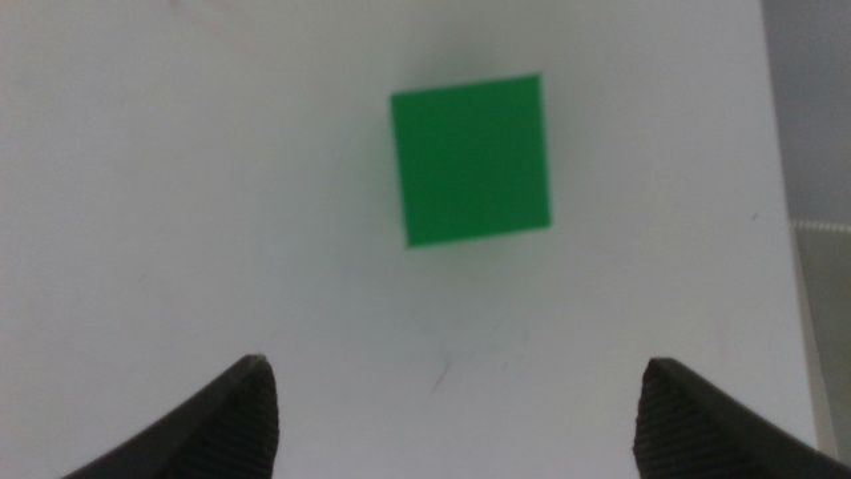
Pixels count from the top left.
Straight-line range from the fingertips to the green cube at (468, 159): 98 mm.
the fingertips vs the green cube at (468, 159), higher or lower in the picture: Lower.
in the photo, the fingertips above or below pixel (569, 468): Above.
